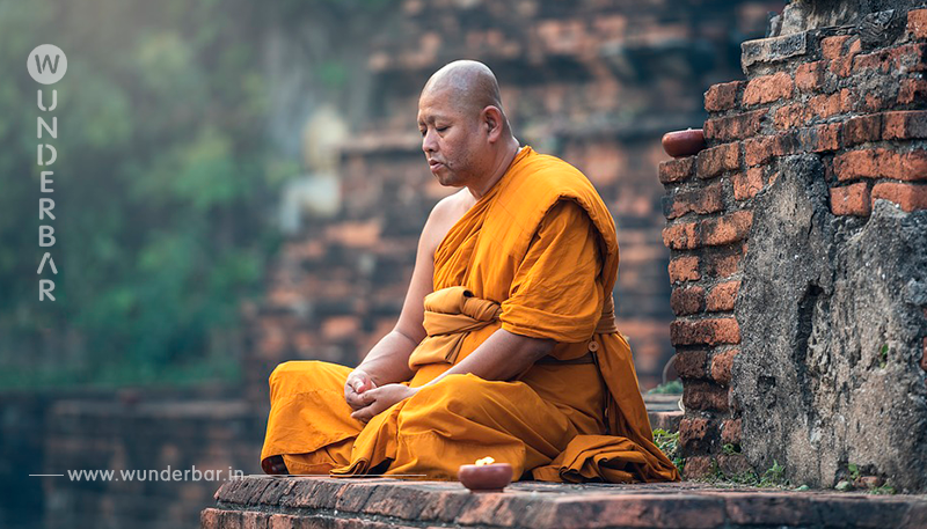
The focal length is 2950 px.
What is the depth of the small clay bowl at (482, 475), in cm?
680.1
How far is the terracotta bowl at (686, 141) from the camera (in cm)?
907.0
